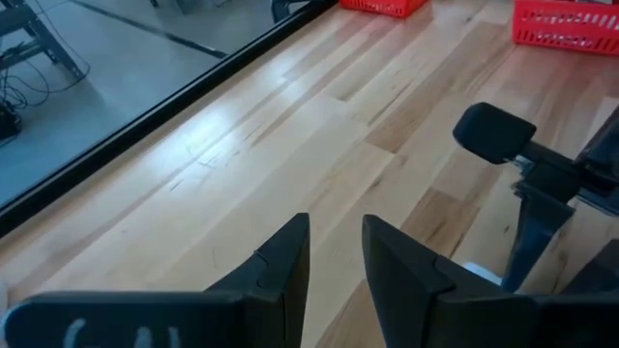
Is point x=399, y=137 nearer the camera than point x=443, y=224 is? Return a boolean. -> false
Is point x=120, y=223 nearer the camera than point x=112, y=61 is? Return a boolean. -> true
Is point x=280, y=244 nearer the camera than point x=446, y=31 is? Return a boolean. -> true
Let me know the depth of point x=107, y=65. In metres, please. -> 2.662 meters
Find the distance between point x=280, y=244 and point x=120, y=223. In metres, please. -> 0.290 meters
